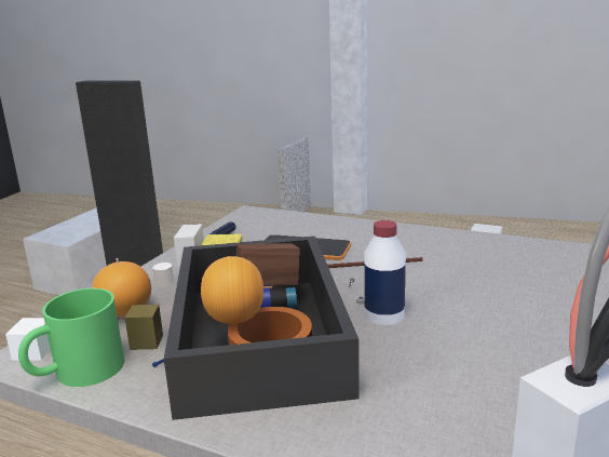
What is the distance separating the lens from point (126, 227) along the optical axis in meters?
2.746

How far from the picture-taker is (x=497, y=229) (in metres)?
2.050

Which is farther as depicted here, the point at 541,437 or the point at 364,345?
the point at 364,345

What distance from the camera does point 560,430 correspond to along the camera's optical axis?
0.426m

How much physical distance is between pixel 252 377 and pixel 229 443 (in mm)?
67

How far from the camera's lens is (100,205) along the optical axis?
277.0 centimetres

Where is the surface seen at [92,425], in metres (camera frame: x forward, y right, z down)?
(0.621, -0.234, 0.216)

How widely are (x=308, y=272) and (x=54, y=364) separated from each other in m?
0.380

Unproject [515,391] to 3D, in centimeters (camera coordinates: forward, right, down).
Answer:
(62.0, 22.9, 17.7)

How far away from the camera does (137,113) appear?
8.246ft

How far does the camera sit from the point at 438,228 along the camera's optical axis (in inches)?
42.78

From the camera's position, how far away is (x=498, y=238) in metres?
1.030

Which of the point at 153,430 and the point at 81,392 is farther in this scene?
the point at 81,392

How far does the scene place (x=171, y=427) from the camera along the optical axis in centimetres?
58.4

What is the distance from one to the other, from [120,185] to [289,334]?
217.1 centimetres

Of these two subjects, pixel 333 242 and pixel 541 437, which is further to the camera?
pixel 333 242

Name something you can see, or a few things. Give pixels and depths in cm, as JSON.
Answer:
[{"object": "block", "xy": [273, 261], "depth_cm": 77.9}, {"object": "bottle", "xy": [384, 276], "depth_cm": 73.4}]

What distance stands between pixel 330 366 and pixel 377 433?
8.0 centimetres
